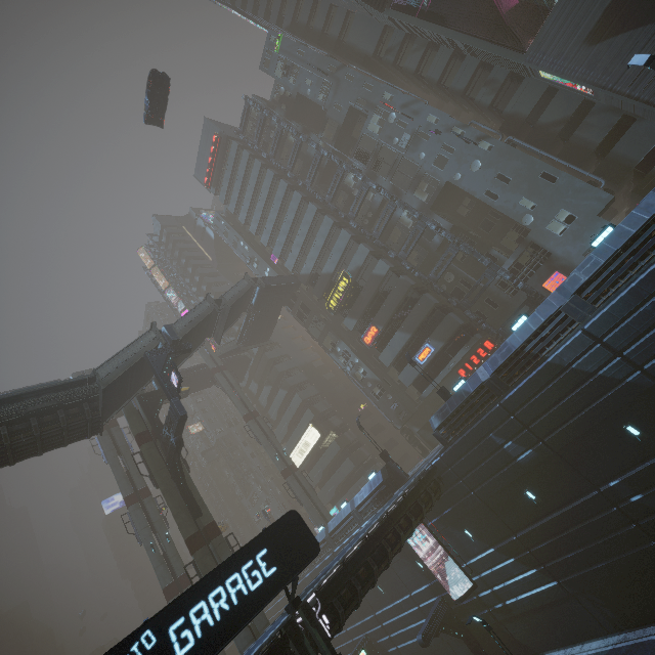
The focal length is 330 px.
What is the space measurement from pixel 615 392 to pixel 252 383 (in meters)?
50.6

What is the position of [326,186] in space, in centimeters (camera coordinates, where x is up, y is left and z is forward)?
(1809, 7, 4209)

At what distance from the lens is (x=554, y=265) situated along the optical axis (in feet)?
88.0

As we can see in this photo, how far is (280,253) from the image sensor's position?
44.2 meters

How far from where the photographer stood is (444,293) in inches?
1240

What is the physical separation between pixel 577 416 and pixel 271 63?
51.6 m

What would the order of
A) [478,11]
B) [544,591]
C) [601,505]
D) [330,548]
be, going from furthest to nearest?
[478,11], [330,548], [544,591], [601,505]

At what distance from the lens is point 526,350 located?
18.3m

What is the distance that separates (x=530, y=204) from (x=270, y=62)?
38.4 metres

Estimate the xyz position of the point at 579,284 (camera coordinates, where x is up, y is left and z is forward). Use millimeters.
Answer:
(2175, -12614, 16375)

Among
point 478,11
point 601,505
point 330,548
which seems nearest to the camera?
point 601,505

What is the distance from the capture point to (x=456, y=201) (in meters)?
35.2

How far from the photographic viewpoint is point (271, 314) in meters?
45.3

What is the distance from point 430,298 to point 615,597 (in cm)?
2276

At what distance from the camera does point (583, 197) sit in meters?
24.9

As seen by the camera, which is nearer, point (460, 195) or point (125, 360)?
point (125, 360)

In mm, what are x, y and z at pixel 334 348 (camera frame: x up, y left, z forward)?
(-2739, -868, 42750)

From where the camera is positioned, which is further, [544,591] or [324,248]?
[324,248]

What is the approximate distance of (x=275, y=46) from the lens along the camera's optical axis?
4212cm

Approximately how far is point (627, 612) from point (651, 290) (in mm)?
16812

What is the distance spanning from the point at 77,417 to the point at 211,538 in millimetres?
12175

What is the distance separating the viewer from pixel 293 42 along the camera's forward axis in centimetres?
4038
